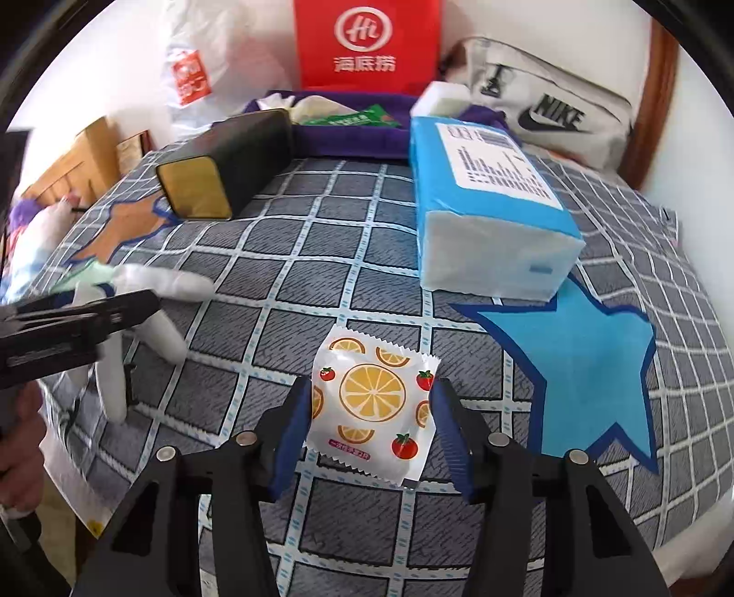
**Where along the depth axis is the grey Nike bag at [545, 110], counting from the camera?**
0.294 meters

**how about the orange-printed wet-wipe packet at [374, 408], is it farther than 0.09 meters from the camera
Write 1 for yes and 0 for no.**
1

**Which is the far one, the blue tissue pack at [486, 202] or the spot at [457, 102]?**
the spot at [457, 102]

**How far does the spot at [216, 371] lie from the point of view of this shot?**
0.128 meters

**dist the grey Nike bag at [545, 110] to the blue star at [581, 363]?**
0.412 meters

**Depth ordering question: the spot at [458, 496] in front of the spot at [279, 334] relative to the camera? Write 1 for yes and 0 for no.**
1

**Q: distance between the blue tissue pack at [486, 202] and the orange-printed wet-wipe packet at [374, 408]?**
0.107 meters

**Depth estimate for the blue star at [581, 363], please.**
0.126 meters

